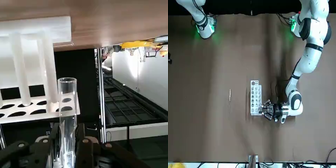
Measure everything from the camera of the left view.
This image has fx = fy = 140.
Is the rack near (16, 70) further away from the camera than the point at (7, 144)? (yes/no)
no
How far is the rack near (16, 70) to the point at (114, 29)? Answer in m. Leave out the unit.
0.161
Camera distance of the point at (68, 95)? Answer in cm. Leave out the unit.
12.8
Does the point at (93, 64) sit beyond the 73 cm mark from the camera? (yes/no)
yes
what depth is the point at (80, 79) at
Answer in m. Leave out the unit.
1.426
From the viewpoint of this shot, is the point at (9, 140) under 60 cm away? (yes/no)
no
